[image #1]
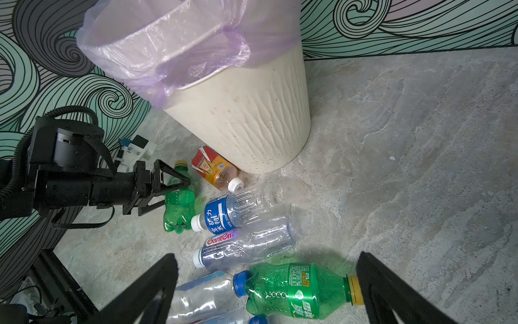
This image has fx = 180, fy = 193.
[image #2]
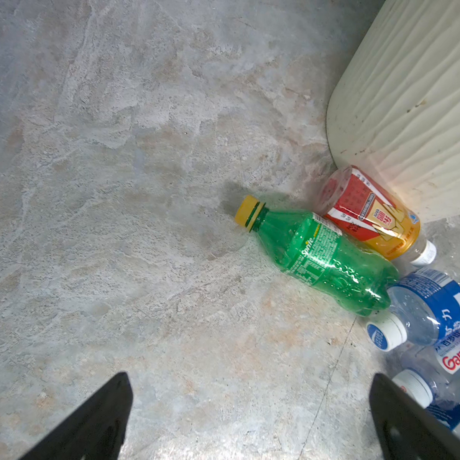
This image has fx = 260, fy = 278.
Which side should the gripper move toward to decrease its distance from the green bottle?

right

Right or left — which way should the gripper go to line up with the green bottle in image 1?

left

